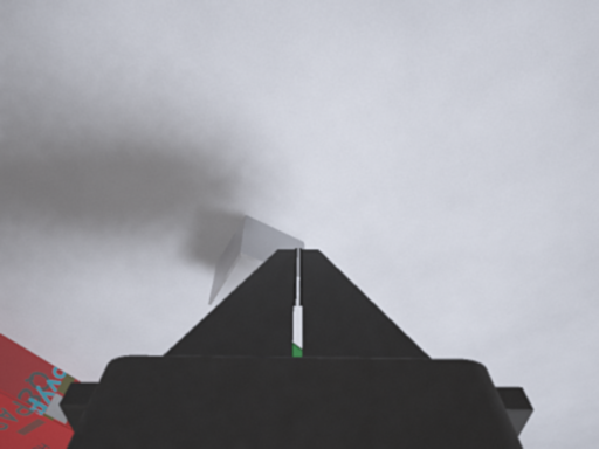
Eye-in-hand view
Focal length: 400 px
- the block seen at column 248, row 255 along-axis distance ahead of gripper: 1.3 cm
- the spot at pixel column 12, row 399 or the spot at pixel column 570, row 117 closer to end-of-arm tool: the spot at pixel column 570, row 117
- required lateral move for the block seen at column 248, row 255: left
